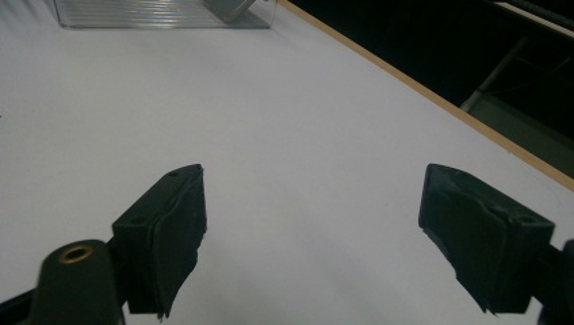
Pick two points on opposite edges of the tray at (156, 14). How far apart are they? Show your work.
Real size ≈ 25.0 cm
Edges: (57, 14), (272, 14)
Size in the image = 272 - 57 = 215 px
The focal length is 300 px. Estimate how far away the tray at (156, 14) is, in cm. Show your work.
Depth = focal length · real size / size in the image = 300 · 25.0 / 215 = 34.9 cm
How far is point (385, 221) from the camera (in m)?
0.211
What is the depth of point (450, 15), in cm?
155.2
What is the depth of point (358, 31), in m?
1.491
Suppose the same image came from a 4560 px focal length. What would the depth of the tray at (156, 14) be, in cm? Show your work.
Depth = focal length · real size / size in the image = 4560 · 25.0 / 215 = 530.2 cm
